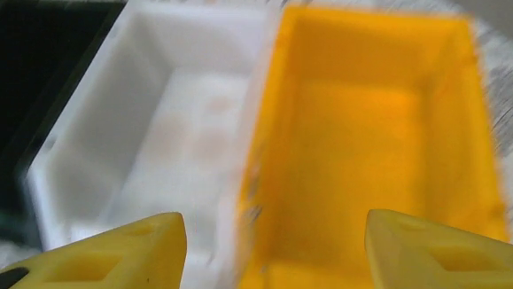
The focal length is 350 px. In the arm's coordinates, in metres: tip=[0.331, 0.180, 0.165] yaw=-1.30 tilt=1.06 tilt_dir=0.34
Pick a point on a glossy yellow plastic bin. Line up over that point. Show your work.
Glossy yellow plastic bin: at (372, 117)
Spot straight below the gripper: (300, 279)
Offset right in the picture ≈ 0.061 m
Offset up in the picture ≈ 0.114 m
Picture right, in the arm's axes = (cos(yaw), sin(yaw)) = (cos(-1.30), sin(-1.30)) = (0.267, -0.964)
Picture up, in the arm's axes = (-sin(yaw), cos(yaw)) = (0.964, 0.267)
Move = offset right * picture right + offset up * picture up = 0.061 * (0.267, -0.964) + 0.114 * (0.964, 0.267) = (0.126, -0.028) m
New position = tip + move = (0.331, 0.180) + (0.126, -0.028) = (0.457, 0.152) m
Distance to move = sqrt(0.126^2 + (-0.028)^2) = 0.129 m
Lined up before the move (within 0.02 m)? 0.129 >= 0.02, so no
